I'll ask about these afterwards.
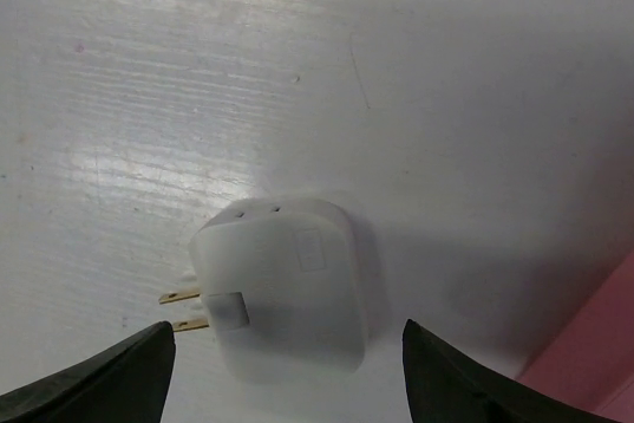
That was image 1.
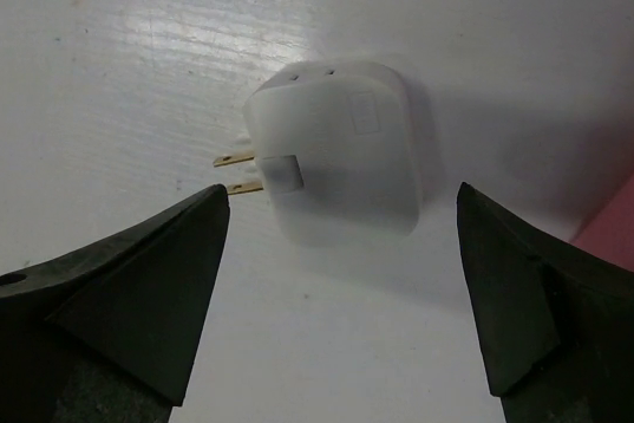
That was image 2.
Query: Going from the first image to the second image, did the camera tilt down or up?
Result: down
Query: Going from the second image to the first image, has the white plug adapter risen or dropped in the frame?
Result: dropped
